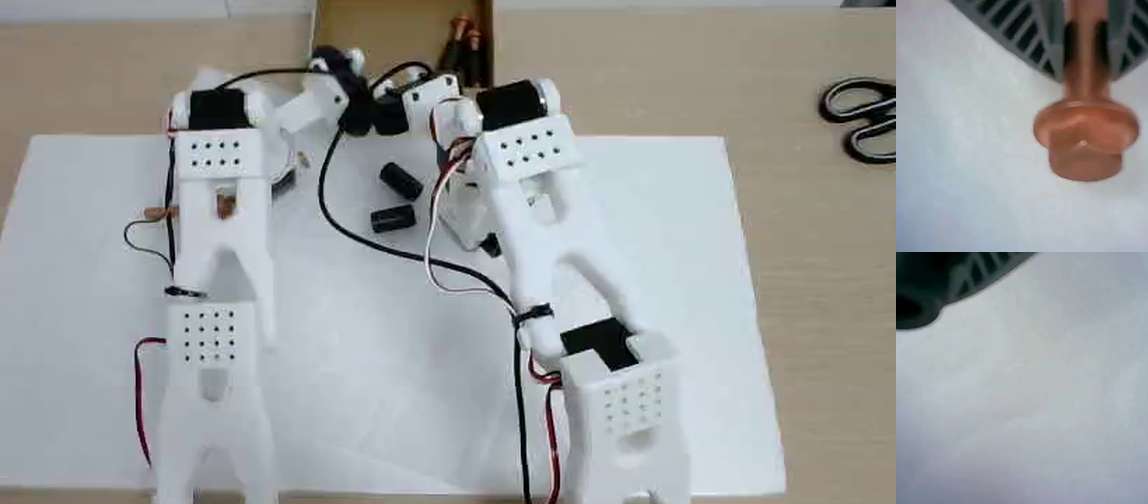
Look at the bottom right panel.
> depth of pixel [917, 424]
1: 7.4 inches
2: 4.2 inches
1
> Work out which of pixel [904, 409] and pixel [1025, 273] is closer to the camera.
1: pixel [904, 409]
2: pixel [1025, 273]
2
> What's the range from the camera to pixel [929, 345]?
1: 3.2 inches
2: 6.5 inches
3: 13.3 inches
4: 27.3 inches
2
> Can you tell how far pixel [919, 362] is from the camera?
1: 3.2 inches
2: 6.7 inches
2
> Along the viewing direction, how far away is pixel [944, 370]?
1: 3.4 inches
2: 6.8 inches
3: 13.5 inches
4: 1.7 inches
2
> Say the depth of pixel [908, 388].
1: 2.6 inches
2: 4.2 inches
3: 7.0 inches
3
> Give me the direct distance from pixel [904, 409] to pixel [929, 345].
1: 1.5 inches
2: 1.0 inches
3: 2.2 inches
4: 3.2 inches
3
